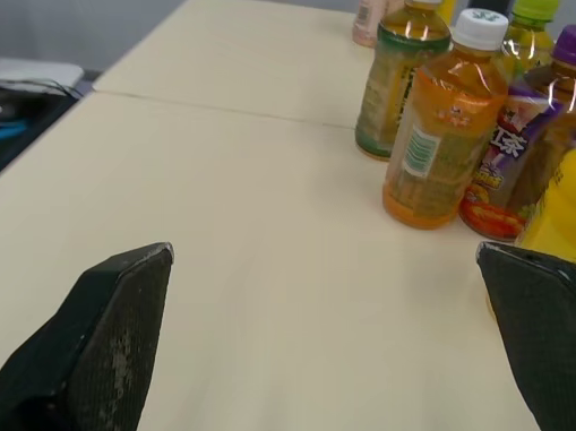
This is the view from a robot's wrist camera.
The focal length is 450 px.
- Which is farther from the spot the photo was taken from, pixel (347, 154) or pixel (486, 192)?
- Pixel (347, 154)
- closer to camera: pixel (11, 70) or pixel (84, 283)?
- Pixel (84, 283)
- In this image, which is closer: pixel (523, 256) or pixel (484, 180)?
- Pixel (523, 256)
